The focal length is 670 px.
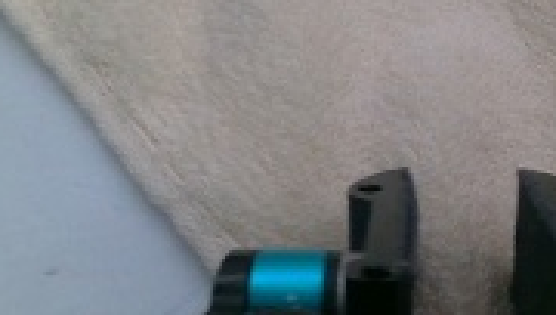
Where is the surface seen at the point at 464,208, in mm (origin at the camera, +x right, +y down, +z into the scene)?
(29, 8, 101)

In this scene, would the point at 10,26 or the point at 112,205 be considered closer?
the point at 112,205

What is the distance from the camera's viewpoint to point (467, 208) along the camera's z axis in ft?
0.334

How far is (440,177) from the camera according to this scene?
11.9cm

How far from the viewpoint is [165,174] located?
0.420 feet

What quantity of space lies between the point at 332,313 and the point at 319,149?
0.051 meters

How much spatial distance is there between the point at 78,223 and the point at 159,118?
25mm

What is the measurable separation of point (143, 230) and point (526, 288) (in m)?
0.068

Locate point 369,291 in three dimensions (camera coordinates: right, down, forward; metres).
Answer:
(0.010, 0.014, 0.071)

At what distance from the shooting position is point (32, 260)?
0.403 feet

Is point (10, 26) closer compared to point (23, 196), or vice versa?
point (23, 196)

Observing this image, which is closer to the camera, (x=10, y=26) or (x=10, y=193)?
(x=10, y=193)

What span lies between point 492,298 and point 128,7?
101mm

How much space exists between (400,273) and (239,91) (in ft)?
0.239

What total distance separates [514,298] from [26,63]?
4.26 inches

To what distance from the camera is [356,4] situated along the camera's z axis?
0.145 m

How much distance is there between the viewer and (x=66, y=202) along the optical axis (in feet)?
0.420

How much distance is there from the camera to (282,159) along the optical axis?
0.126m

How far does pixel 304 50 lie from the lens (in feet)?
0.458

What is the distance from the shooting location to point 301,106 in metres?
0.132

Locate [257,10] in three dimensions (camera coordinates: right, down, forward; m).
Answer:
(-0.004, -0.031, 0.147)
